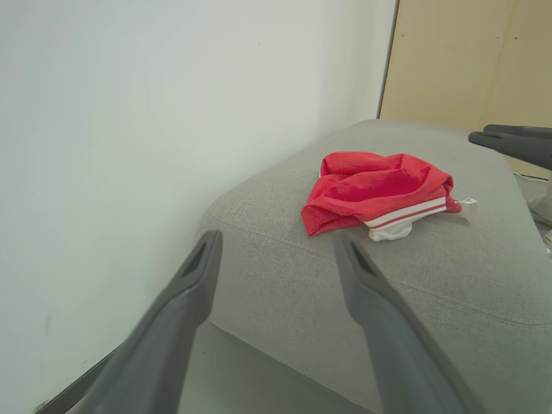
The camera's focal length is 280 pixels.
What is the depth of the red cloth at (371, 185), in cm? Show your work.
Actual size ~ 17.8 cm
Endpoints: (309, 196), (446, 173)
Size in pixels = sqrt((446 - 309)**2 + (196 - 173)**2) = 139 px
Depth = focal length * actual size / size in pixels = 280 * 17.8 / 139 = 35.9 cm
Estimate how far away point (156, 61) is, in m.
0.432
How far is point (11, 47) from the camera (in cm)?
28.1
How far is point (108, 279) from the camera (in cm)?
47.9
